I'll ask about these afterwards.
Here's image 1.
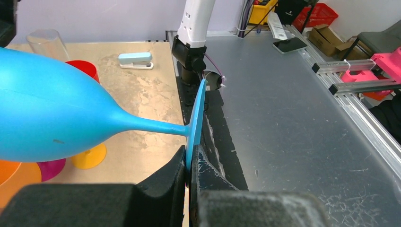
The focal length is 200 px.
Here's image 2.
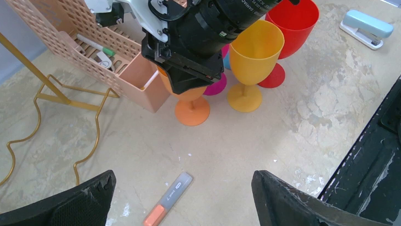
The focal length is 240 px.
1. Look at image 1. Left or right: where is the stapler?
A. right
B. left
B.
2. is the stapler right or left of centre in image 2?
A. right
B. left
A.
